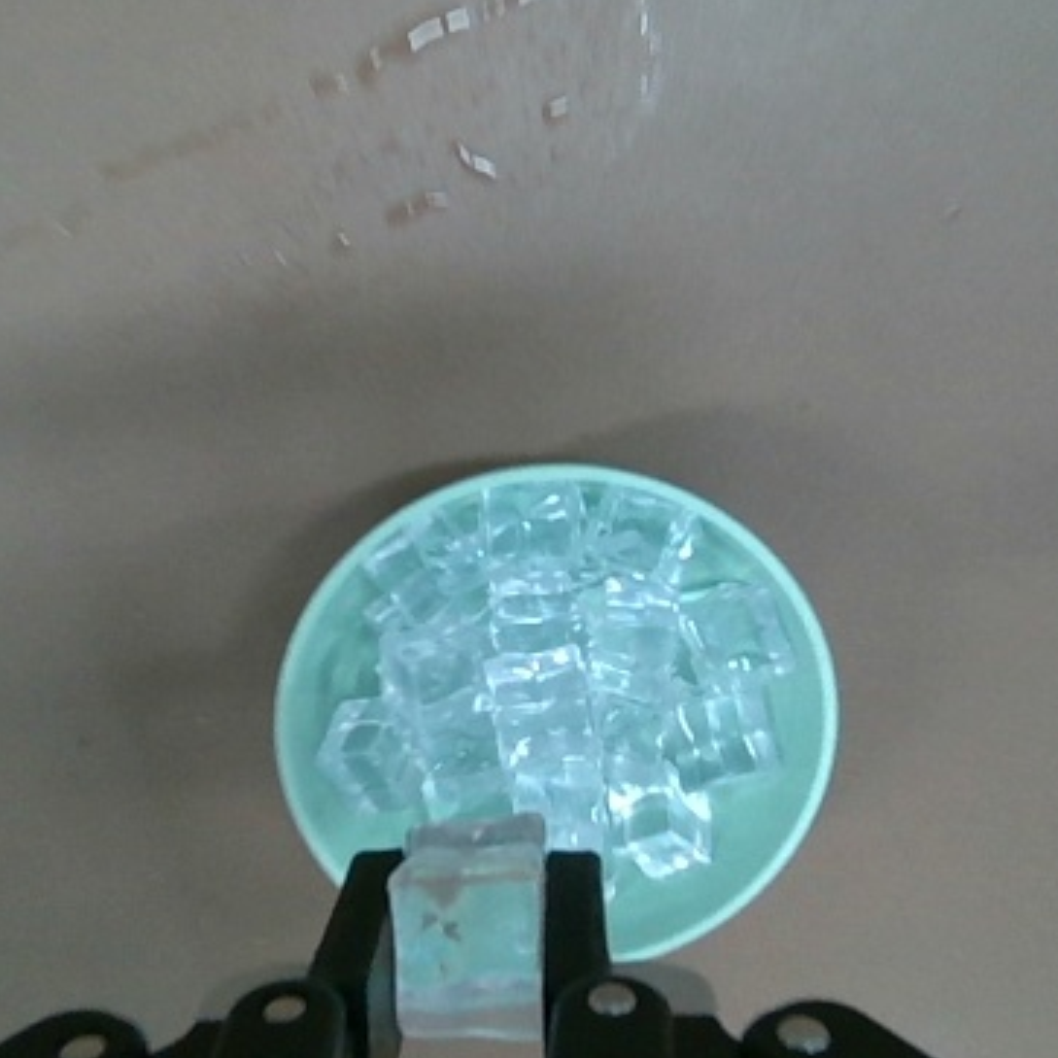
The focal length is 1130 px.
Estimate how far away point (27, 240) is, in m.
0.29
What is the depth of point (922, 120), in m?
0.29
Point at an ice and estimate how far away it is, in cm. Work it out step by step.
Pixel: (467, 884)
Edge pixels: (463, 1035), (467, 825)
Size in the image = sqrt((467 - 463)^2 + (1035 - 825)^2) = 210 px
Real size ≈ 2.6 cm
Distance from the camera = focal length * real size / size in the image = 1130 * 2.6 / 210 = 14.0 cm
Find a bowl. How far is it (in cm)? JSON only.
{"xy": [759, 817], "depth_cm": 28.4}
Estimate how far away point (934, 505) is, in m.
0.32
